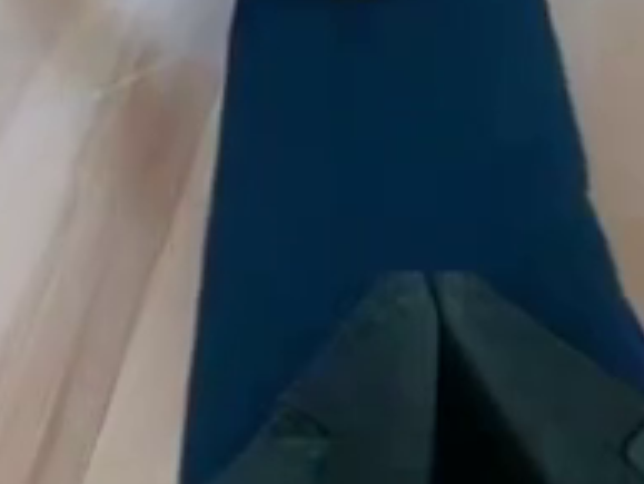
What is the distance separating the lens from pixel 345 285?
4.80 inches

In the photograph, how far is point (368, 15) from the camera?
0.16m

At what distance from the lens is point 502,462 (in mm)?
78

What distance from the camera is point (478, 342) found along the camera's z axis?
0.09 m

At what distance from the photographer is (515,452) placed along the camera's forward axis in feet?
0.25

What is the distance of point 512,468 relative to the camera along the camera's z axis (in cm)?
7.6

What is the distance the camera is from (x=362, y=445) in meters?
0.07
